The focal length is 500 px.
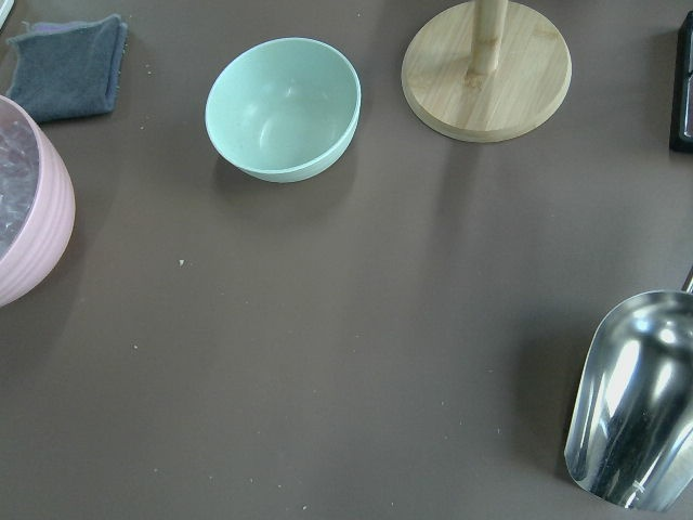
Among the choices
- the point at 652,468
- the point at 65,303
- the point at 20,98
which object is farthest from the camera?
the point at 20,98

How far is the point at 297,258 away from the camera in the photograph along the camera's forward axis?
0.433 meters

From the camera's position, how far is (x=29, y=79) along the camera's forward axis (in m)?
0.539

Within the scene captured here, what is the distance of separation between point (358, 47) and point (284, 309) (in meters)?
0.271

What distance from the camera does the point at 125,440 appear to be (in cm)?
40.4

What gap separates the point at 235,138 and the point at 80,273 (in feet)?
0.625

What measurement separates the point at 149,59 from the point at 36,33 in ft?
0.470

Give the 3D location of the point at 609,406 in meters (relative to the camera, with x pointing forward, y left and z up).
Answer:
(0.338, -0.177, -0.100)

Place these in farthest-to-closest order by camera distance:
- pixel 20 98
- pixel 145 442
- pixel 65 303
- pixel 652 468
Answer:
1. pixel 20 98
2. pixel 65 303
3. pixel 145 442
4. pixel 652 468

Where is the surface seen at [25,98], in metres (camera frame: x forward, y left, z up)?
(0.530, 0.343, 0.171)

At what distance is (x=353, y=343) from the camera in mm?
401

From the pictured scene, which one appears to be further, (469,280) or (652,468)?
(469,280)

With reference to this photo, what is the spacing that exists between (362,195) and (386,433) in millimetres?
199

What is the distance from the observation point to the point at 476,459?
0.359 meters

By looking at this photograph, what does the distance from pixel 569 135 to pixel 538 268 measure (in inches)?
4.86

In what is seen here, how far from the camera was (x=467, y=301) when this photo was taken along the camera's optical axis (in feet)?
1.304

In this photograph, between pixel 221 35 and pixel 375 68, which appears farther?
pixel 221 35

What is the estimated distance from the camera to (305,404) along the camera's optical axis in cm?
39.1

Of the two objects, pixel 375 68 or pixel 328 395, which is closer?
pixel 328 395

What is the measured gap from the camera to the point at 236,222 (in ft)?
1.486

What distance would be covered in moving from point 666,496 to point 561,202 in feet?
0.727

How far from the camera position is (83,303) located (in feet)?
1.479

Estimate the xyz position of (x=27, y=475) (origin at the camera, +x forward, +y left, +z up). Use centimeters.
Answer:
(40.7, 26.2, -17.7)
